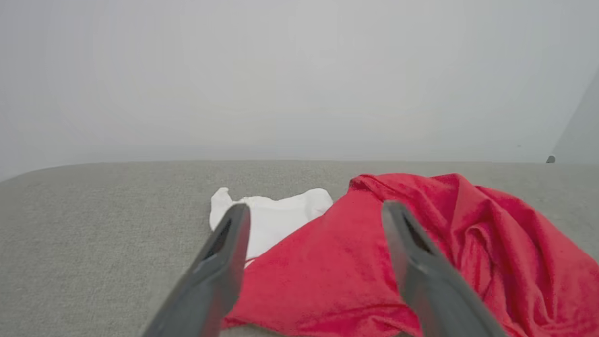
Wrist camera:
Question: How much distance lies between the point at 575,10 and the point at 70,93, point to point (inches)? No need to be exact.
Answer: 34 inches

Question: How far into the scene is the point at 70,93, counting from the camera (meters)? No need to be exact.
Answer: 0.50 meters

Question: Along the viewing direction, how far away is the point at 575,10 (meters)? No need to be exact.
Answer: 0.56 meters

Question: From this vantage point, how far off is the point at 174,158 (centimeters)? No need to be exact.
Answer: 58 centimeters

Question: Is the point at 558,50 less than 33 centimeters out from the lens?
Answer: no

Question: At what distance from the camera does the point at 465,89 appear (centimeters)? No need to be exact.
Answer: 61 centimeters

